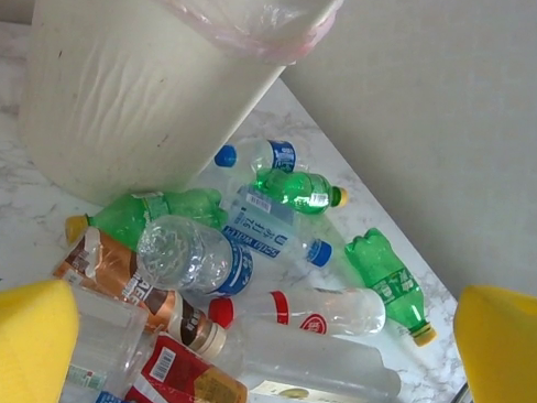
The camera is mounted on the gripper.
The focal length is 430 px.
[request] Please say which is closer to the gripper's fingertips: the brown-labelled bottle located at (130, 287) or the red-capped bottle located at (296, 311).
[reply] brown-labelled bottle
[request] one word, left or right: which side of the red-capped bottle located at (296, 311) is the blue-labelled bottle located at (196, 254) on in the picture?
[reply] left
